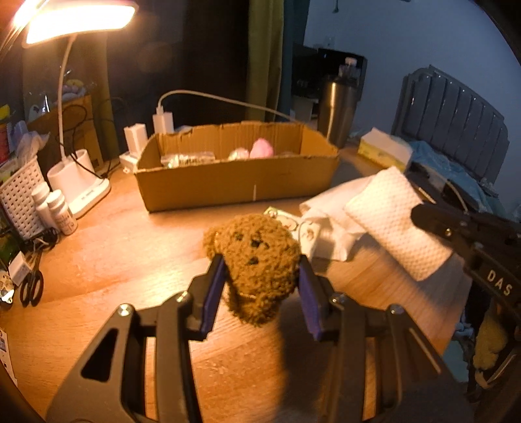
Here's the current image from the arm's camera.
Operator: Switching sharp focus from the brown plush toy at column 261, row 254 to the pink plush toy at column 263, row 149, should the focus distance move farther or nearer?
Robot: Farther
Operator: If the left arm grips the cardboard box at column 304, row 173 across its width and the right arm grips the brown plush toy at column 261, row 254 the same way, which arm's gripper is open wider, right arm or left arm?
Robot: Left arm
